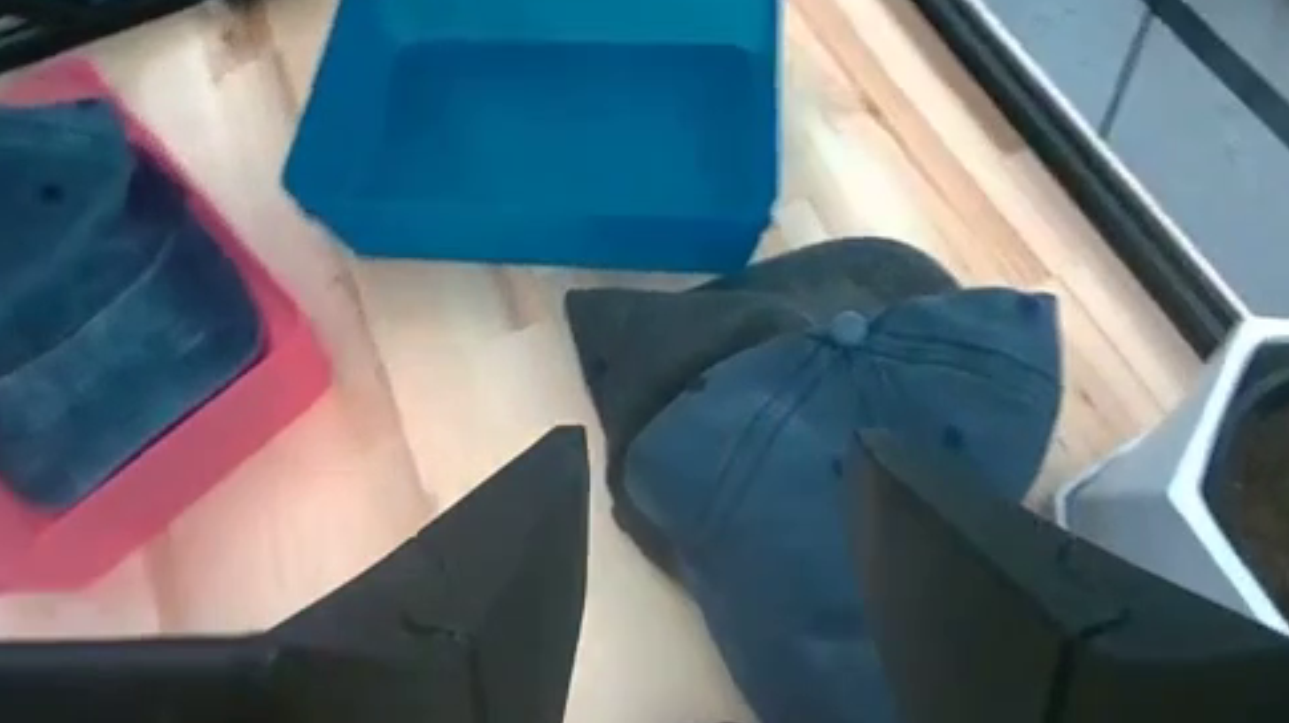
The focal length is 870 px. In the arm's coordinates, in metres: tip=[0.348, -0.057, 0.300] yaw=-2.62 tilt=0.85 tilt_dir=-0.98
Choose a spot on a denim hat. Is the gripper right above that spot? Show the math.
Denim hat: at (22, 259)
Where the gripper would land: (720, 691)
Gap right in the image ≈ -0.315 m
Gap up in the image ≈ 0.173 m
Image right, in the arm's axes = (cos(yaw), sin(yaw)) = (cos(-2.62), sin(-2.62)) = (-0.867, -0.498)
Image up, in the arm's axes = (-sin(yaw), cos(yaw)) = (0.498, -0.867)
Move = gap right × image right + gap up × image up = -0.315 × (-0.867, -0.498) + 0.173 × (0.498, -0.867) = (0.359, 0.007) m
New position = tip + move = (0.348, -0.057) + (0.359, 0.007) = (0.707, -0.050) m
Length of the move = √(0.359² + 0.007²) = 0.359 m
Lined up (within 0.02 m)? 0.359 ≥ 0.02, so no
